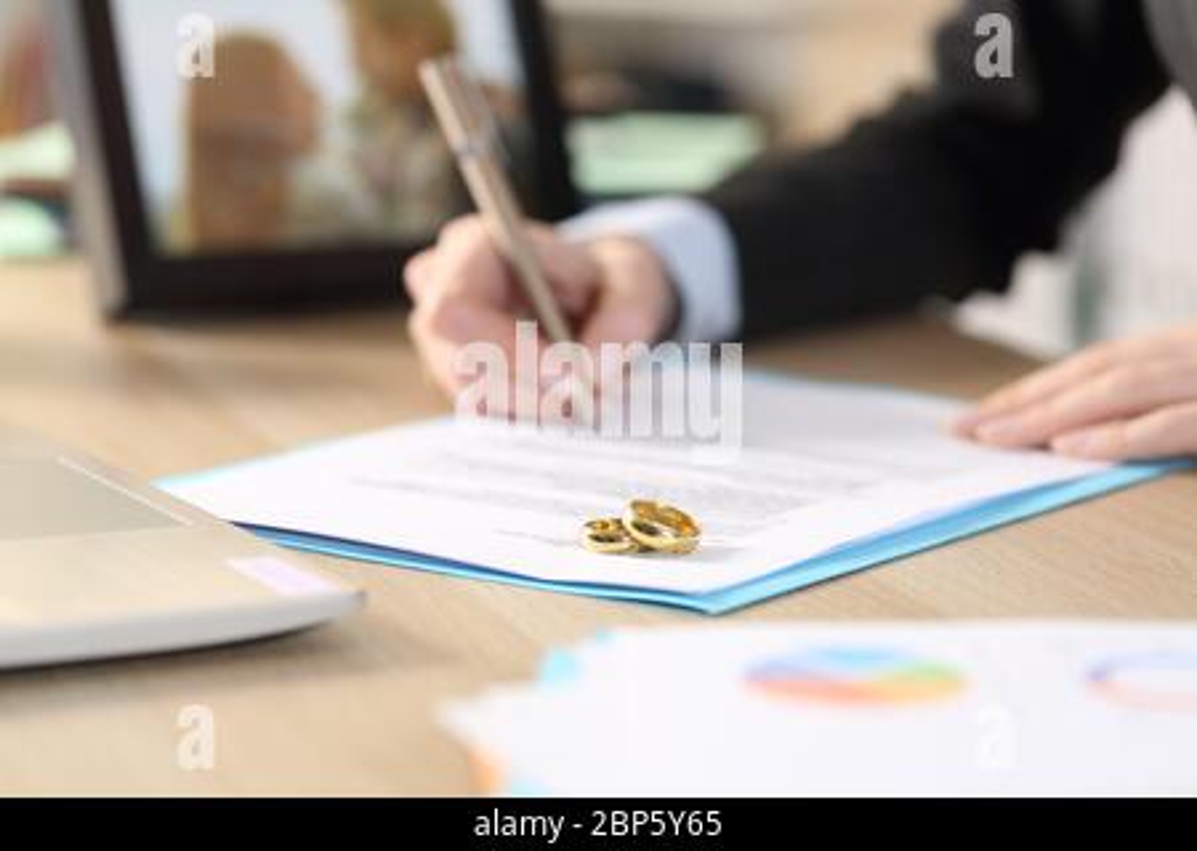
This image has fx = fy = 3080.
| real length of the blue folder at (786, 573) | 32.0 cm |
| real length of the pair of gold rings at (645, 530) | 3.5 cm |
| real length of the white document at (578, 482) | 30.4 cm |
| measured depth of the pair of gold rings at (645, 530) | 92.5 cm |
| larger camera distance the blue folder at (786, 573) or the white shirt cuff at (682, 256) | The white shirt cuff |
